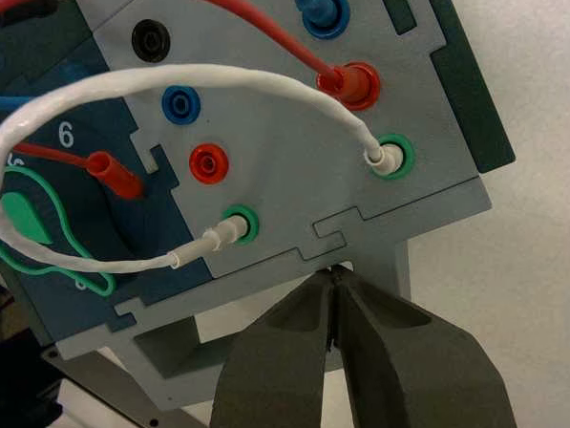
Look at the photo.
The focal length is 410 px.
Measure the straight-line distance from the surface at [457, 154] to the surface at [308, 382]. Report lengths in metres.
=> 0.075 metres or so.
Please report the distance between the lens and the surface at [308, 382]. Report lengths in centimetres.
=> 7.1 centimetres from the camera.
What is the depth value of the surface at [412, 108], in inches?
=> Approximately 4.4 inches.
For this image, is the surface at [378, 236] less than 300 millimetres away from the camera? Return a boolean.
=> true
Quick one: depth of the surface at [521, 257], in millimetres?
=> I'd say 192 millimetres.
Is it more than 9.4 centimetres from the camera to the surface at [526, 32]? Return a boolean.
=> true
